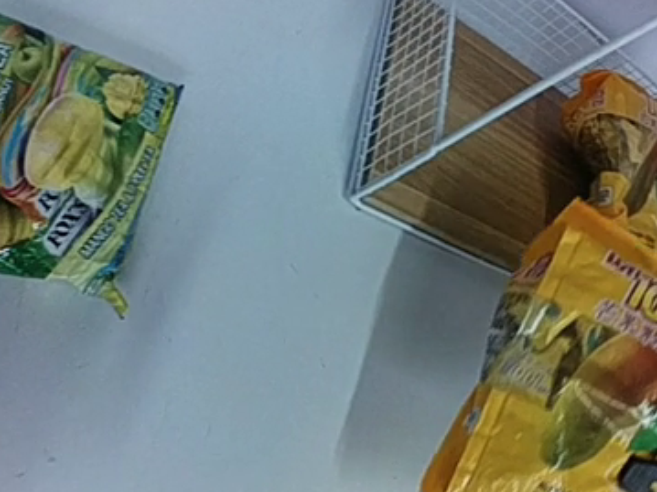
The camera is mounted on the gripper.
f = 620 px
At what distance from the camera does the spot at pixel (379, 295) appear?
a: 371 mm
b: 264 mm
a
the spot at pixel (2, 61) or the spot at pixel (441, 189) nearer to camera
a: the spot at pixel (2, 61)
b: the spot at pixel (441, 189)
a
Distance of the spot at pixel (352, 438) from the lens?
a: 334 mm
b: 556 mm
a
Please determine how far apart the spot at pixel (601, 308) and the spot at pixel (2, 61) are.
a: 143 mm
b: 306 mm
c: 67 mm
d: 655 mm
b
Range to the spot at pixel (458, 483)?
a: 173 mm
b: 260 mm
b
